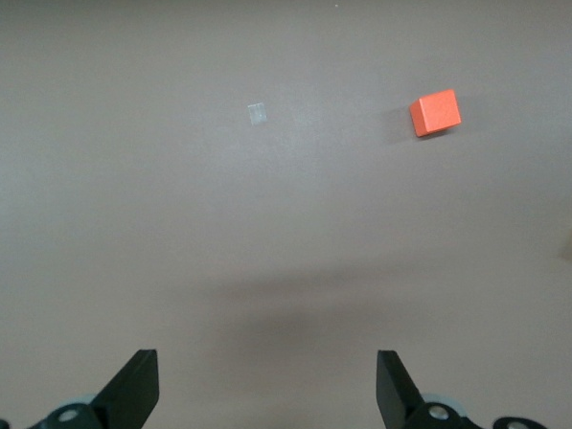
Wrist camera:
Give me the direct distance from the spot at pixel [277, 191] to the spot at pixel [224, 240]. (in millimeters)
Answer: 111
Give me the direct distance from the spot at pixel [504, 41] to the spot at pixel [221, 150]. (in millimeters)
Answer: 451
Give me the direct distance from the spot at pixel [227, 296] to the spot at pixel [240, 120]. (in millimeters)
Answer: 273
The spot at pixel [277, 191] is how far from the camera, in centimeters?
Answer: 56.9
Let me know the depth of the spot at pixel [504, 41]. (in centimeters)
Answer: 54.2
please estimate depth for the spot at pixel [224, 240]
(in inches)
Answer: 22.7
